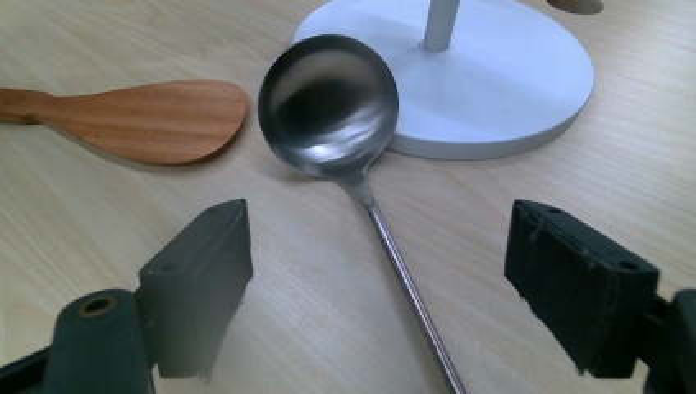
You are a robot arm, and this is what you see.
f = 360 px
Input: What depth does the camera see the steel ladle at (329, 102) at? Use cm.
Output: roughly 17.7 centimetres
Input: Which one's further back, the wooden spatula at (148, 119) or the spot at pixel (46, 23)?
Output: the spot at pixel (46, 23)
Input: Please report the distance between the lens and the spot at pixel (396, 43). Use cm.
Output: roughly 25.7 centimetres
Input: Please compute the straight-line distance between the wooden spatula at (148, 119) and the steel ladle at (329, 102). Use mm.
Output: roughly 112 millimetres
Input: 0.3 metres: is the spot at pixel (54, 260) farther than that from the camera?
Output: no
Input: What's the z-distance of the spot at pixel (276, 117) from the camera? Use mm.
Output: roughly 174 millimetres
